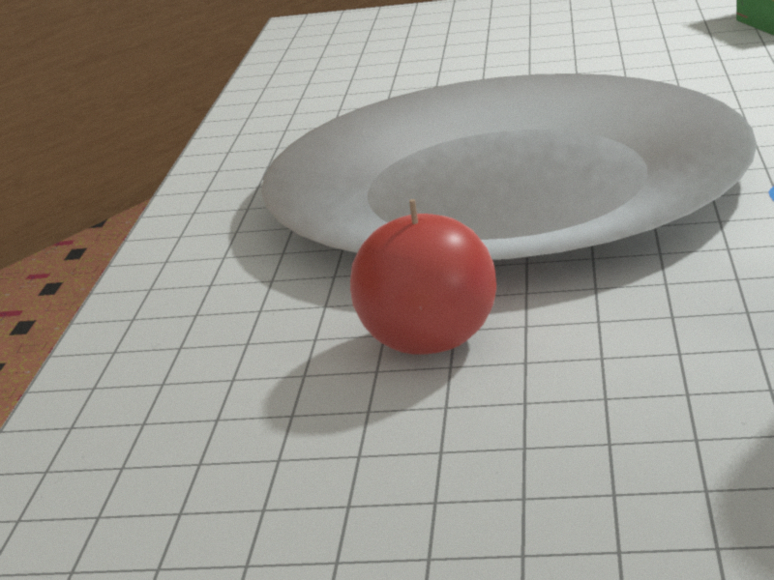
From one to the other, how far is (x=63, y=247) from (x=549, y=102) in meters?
2.137

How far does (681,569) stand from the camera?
0.411 meters

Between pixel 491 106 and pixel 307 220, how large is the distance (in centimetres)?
18.5

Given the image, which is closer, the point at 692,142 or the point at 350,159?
the point at 692,142

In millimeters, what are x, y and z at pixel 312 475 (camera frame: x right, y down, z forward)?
(-28, 69, 484)

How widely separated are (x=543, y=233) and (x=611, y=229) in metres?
0.042

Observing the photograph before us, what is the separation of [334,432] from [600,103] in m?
0.341

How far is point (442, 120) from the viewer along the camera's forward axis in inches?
30.84

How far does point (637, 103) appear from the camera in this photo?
0.755 meters

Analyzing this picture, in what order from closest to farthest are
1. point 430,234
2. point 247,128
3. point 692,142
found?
point 430,234 < point 692,142 < point 247,128

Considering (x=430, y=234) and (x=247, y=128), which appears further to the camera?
(x=247, y=128)

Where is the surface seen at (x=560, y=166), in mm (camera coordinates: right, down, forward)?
(95, -67, 710)

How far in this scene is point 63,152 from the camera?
2761mm

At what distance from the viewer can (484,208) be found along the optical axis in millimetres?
673

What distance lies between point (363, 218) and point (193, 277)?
9.2cm

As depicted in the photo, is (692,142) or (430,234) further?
(692,142)

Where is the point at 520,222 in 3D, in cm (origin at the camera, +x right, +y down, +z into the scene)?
(6.7, -3.4, 65.1)

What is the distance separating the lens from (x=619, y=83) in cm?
77.7

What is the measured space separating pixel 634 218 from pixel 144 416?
0.810 feet

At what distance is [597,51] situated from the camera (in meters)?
0.898

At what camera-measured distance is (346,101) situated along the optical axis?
0.870 metres

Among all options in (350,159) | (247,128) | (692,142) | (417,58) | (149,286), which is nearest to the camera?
(149,286)

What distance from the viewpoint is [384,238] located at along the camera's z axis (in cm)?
53.4
